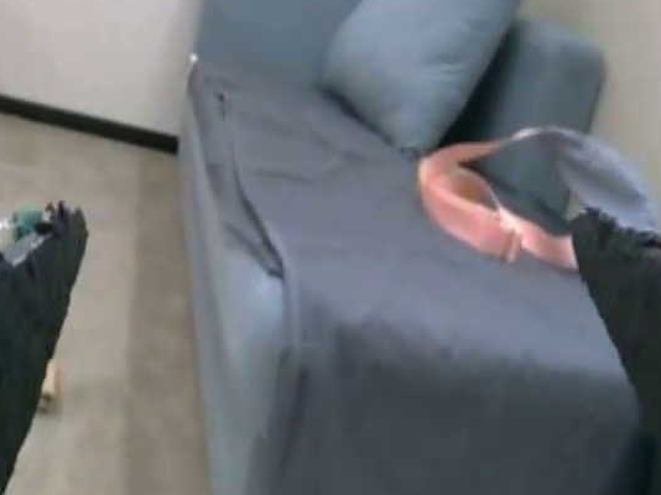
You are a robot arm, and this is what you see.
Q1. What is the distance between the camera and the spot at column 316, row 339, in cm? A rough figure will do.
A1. approx. 59cm

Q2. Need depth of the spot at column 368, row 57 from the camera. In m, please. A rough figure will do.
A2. approx. 1.54m

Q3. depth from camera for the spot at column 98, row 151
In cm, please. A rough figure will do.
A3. approx. 184cm

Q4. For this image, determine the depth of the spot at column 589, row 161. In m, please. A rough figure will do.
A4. approx. 1.08m

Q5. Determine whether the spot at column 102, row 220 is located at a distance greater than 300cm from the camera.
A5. no

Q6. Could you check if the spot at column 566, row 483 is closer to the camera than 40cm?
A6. no

